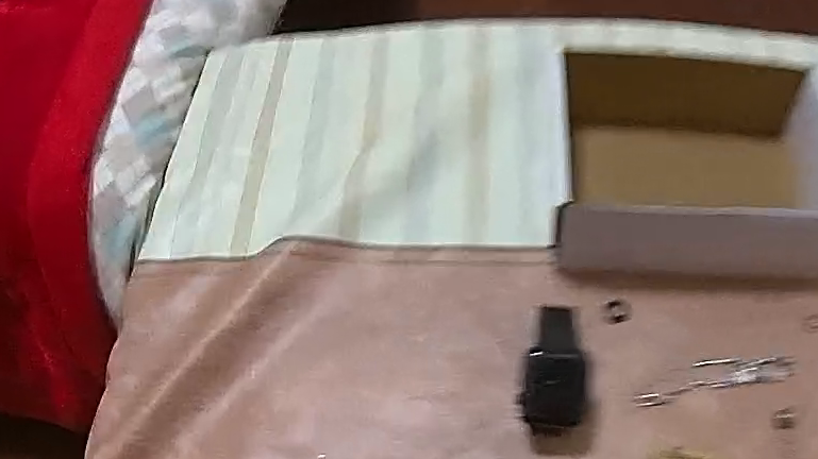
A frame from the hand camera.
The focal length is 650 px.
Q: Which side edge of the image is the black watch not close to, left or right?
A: left
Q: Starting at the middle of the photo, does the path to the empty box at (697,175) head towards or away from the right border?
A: towards
